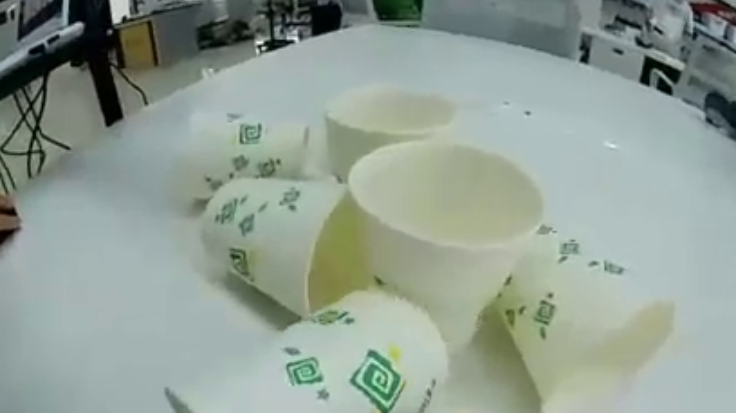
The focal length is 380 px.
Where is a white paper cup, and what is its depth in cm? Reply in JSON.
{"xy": [285, 235], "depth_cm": 16.3}
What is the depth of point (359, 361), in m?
0.097
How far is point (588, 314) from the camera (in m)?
0.117
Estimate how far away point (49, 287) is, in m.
0.209
